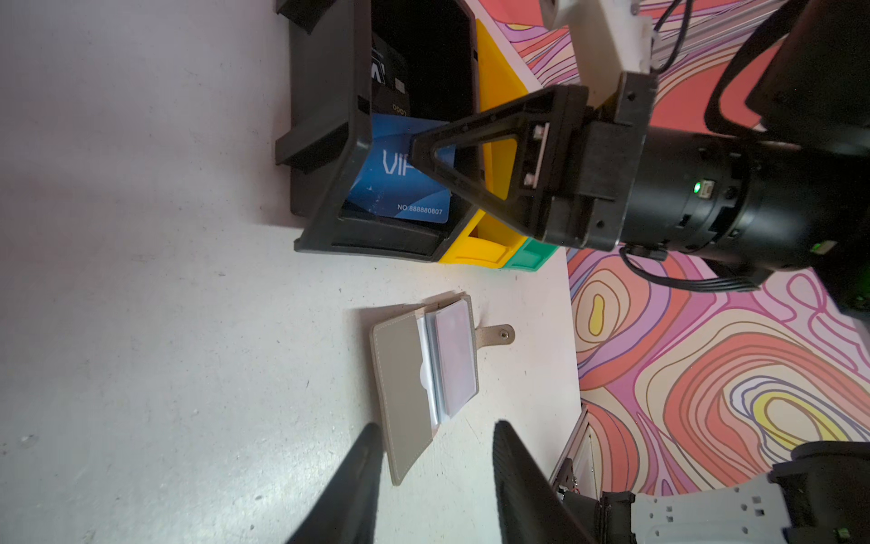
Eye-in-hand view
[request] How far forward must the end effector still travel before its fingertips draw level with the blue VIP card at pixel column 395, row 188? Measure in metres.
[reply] about 0.124 metres
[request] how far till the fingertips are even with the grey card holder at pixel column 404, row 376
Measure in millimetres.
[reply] about 115 millimetres
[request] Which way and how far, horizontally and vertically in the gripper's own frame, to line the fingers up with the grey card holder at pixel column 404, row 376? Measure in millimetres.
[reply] left 23 millimetres, down 89 millimetres
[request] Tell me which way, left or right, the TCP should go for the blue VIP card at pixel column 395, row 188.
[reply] left
